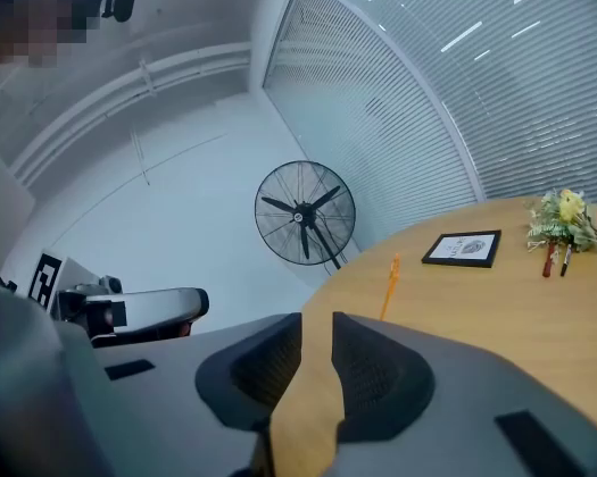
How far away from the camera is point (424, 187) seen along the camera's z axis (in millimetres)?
739

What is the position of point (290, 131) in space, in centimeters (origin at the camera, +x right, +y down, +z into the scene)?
(-9.0, -100.4, 143.8)

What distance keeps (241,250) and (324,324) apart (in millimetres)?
1162

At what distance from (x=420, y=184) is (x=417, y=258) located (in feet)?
1.675

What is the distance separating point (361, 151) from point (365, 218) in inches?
20.49

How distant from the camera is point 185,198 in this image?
1364 millimetres

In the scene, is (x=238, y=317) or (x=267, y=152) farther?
(x=267, y=152)

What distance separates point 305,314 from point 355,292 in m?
0.192

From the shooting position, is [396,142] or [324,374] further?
[396,142]

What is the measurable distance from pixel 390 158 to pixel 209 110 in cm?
183.3

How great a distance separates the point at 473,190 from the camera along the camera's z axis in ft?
1.722

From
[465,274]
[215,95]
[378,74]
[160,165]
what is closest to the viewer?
[465,274]

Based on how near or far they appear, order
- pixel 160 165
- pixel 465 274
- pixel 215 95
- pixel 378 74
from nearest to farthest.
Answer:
pixel 465 274, pixel 378 74, pixel 160 165, pixel 215 95

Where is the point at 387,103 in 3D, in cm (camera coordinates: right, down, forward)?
(43.4, -67.6, 64.5)

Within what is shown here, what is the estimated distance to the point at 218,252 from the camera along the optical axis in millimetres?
1421

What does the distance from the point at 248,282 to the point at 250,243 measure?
33.9cm

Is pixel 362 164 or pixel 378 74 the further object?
pixel 362 164

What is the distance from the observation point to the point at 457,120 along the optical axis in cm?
43.3

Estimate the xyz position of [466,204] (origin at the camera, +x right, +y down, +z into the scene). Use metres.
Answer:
(0.786, -0.147, 0.580)

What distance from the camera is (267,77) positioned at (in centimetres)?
123.0

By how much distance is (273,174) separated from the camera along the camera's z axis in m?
1.201

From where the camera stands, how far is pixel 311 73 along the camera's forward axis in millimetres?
871

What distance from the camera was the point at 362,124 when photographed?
83.7cm
